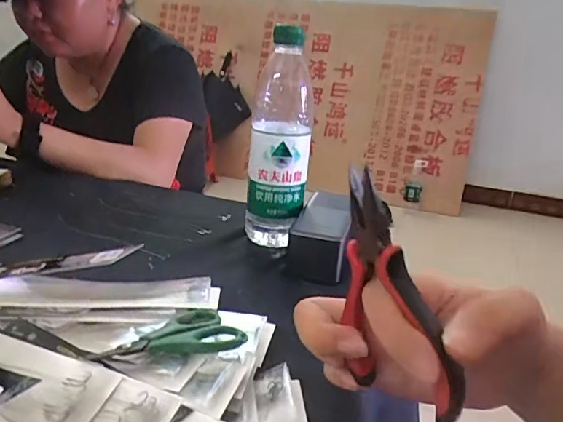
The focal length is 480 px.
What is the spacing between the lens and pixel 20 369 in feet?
0.907

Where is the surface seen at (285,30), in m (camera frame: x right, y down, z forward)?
(0.003, -0.166, 0.439)

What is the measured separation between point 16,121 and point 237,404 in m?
0.536

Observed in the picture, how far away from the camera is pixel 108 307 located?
1.151ft

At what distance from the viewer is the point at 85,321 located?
337mm

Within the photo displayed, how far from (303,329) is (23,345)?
0.582ft

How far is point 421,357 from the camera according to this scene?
0.195 metres

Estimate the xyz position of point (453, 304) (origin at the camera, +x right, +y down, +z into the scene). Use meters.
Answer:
(0.087, 0.048, 0.242)

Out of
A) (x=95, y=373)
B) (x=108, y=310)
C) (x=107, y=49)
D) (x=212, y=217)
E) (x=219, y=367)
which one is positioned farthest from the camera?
(x=107, y=49)

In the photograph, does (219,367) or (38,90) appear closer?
(219,367)

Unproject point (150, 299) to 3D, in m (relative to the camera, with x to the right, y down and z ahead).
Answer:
(-0.100, 0.067, 0.364)

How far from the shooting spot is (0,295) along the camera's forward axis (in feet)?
1.136

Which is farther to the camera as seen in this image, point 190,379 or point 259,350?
point 259,350

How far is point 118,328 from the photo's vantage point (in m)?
0.332

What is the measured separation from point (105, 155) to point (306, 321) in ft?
1.780

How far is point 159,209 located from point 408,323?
44.2 centimetres

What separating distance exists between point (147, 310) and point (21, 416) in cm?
11.3

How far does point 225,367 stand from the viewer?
297 millimetres

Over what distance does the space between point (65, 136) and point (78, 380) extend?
491mm

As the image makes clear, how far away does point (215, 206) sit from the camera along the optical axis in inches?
24.25

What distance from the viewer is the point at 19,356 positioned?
286 mm

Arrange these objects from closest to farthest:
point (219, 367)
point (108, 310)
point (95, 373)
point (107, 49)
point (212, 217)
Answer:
point (95, 373)
point (219, 367)
point (108, 310)
point (212, 217)
point (107, 49)

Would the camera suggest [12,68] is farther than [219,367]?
Yes
